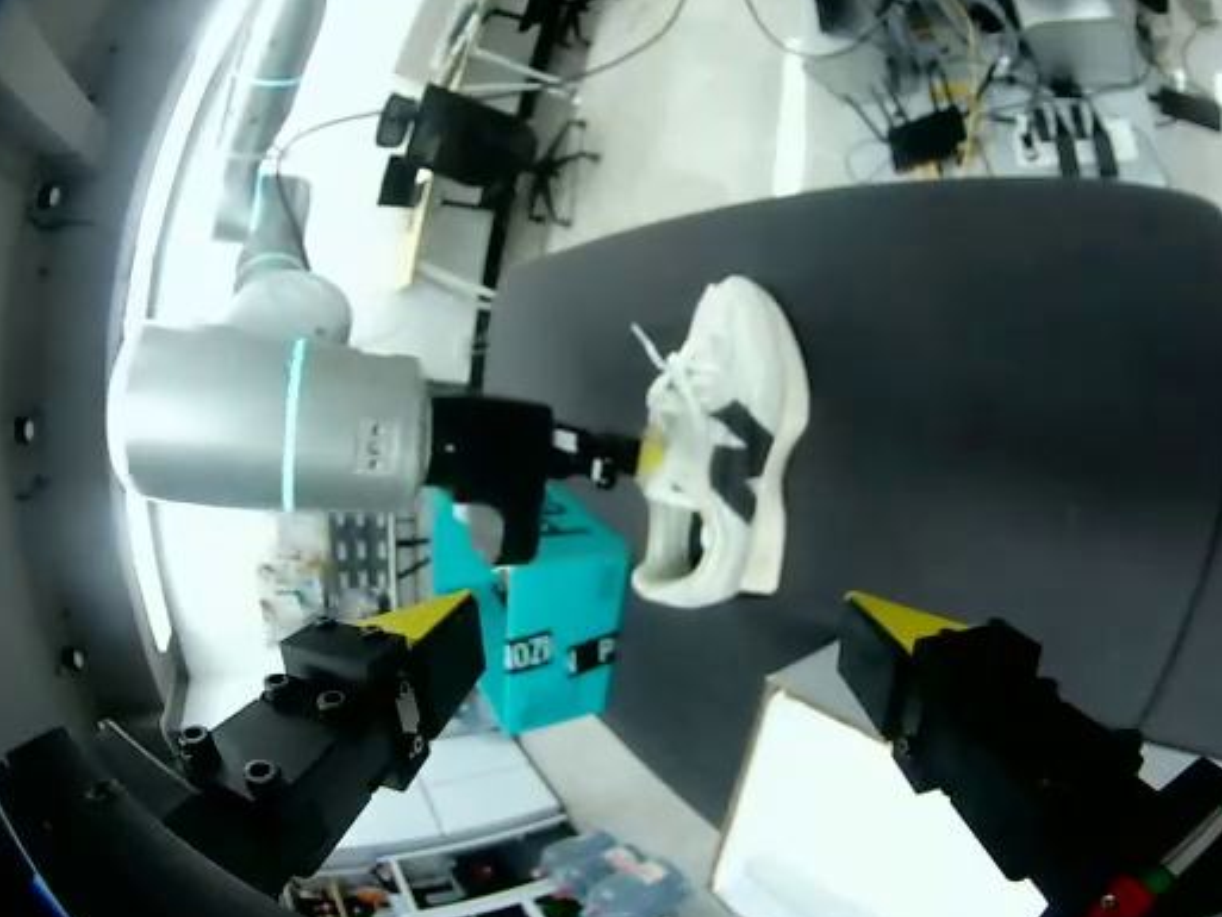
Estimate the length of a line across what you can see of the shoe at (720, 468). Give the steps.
Real size ≈ 27.3 cm
Opposite edges: (719, 601), (722, 282)
Apparent size = √((722 − 719)² + (601 − 282)²) = 319 px
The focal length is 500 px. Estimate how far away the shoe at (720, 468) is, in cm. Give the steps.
Depth = focal length × real size / apparent size = 500 × 27.3 / 319 = 42.8 cm
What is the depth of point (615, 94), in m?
2.25
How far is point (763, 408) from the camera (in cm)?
39.7
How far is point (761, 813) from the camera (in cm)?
29.9
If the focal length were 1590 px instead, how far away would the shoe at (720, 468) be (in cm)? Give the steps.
Depth = focal length × real size / apparent size = 1590 × 27.3 / 319 = 136.1 cm
